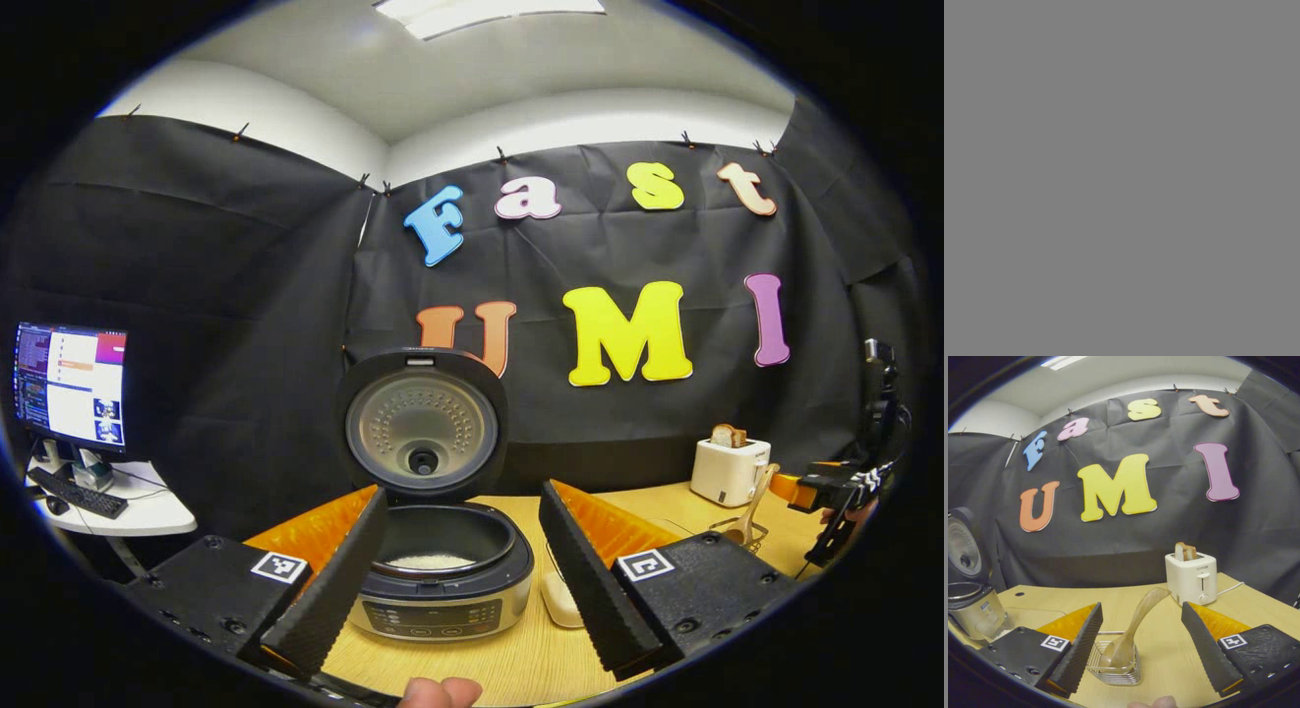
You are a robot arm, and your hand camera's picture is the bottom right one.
The distance from the camera to the white toaster located at (1192, 578) is sixteen inches.
The Euclidean distance from the white toaster located at (1192, 578) to the surface at (1053, 441) measures forty-seven inches.
The distance from the camera to the surface at (1157, 615) is sixteen inches.
The z-distance from the camera to the surface at (1154, 528) is twenty-five inches.
The camera depth at the surface at (1119, 433) is twenty-seven inches.
Between the surface at (1218, 569) and the surface at (1070, 514), the lens is nearest to the surface at (1218, 569).
The camera depth at the surface at (1173, 461) is twenty-four inches.
The surface at (1053, 441) is at a depth of thirty-three inches.
